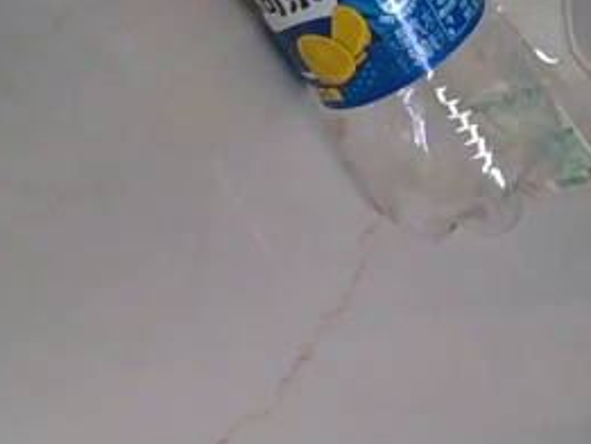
- the spot at (191, 10) depth (mm): 263
- far object the spot at (64, 263) vs the spot at (589, 365): spot at (589, 365)
- the spot at (429, 146) camera distance (mm): 271
- farther from viewpoint the spot at (501, 359) vs the spot at (109, 338): spot at (501, 359)
- measured distance the spot at (429, 146) to the spot at (589, 365) (mm): 208
